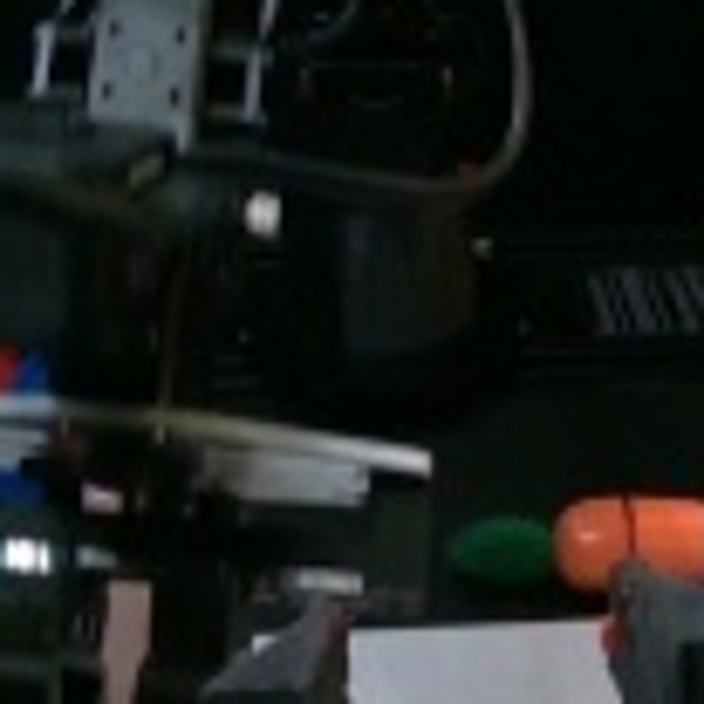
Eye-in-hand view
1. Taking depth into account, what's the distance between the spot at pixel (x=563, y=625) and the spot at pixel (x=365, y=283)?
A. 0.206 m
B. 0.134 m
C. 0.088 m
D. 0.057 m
A. 0.206 m
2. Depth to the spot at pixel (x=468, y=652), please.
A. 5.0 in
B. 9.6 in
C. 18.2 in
C. 18.2 in
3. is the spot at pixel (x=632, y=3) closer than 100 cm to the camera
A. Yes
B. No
A. Yes
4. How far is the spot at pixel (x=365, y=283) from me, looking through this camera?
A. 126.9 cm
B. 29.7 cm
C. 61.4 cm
C. 61.4 cm
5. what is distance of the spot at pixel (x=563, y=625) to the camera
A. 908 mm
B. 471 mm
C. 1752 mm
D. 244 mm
B. 471 mm
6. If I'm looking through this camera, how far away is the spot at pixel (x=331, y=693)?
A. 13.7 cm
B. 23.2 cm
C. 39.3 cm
A. 13.7 cm
